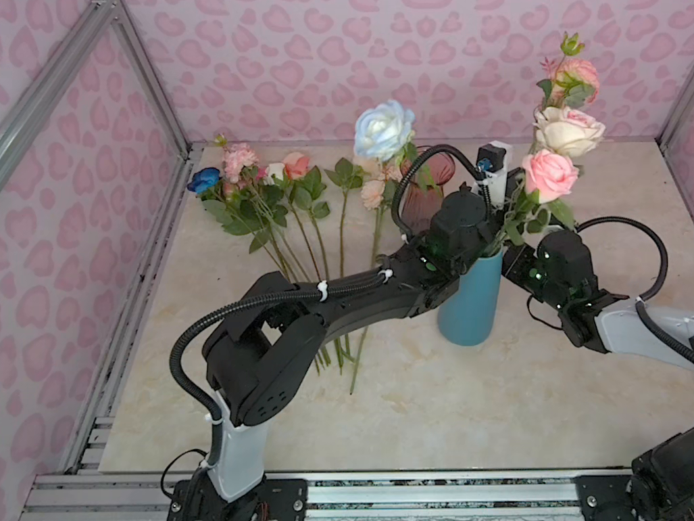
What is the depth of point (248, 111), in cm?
120.1
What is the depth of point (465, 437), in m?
0.815
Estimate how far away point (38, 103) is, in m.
0.744
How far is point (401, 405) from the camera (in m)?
0.844
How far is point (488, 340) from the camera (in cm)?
90.8
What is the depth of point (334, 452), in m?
0.804
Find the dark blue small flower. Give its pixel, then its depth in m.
(206, 179), 1.073 m
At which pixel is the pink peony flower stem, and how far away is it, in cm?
(238, 157), 104.8 cm
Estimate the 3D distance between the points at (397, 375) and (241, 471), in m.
0.328
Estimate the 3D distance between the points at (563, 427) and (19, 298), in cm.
87.1
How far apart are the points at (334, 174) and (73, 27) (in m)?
0.550
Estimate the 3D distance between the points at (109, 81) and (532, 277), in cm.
87.1
